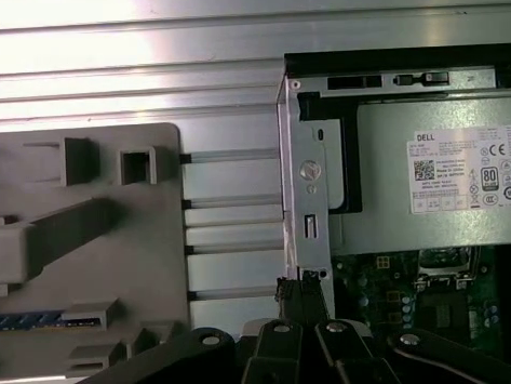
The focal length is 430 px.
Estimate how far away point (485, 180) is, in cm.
21.9
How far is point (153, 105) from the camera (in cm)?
37.6
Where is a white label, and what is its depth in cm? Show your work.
Pixel: (489, 167)
Opposite edges: (479, 128), (485, 208)
Size in pixels = √((485 - 479)² + (208 - 128)²) = 80 px
Real size ≈ 4.1 cm
Distance from the camera = focal length × real size / size in pixels = 430 × 4.1 / 80 = 22.0 cm
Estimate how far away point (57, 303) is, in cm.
36.2
